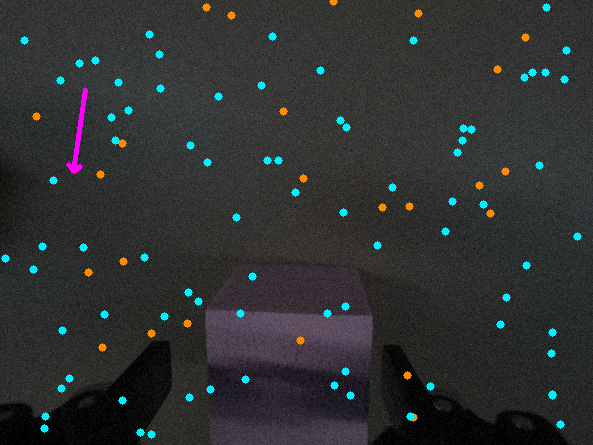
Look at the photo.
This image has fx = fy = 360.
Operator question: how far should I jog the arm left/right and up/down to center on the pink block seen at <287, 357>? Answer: 0.2 inches to the right; 0.8 inches up
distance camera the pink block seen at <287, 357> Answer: about 4.9 inches
